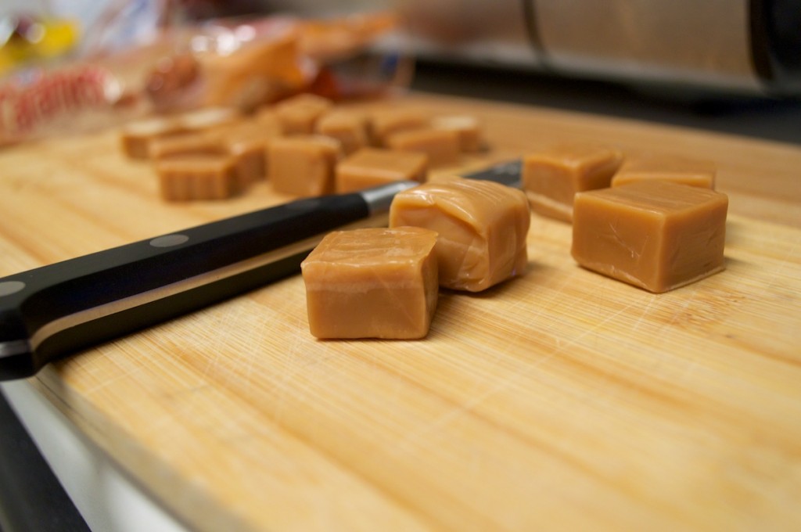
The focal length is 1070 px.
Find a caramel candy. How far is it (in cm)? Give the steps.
Pixel: (651, 233)
Endpoints: (573, 231), (724, 235)
Apparent size = √((724 − 573)² + (235 − 231)²) = 151 px
True size ≈ 2.6 cm
Depth = focal length × true size ÷ apparent size = 1070 × 2.6 ÷ 151 = 18.4 cm
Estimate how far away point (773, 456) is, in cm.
15.1
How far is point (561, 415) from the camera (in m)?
0.159
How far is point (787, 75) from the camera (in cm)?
25.4
